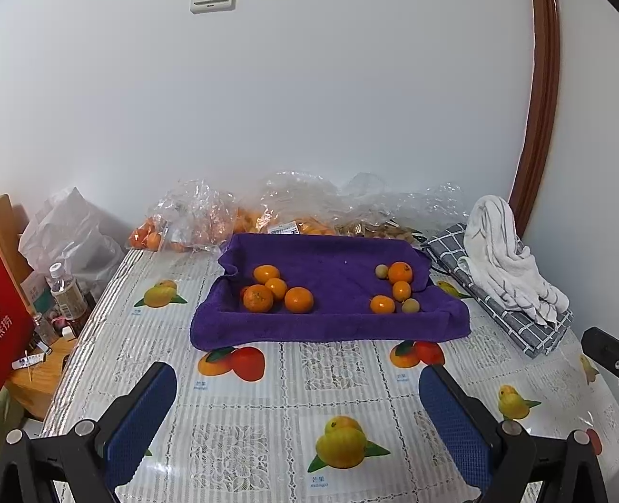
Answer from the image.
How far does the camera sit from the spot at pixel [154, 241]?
Around 506 mm
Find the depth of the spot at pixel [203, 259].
Around 504 mm
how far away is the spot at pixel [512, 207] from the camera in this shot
Around 677 mm
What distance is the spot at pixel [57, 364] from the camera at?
Around 428 mm
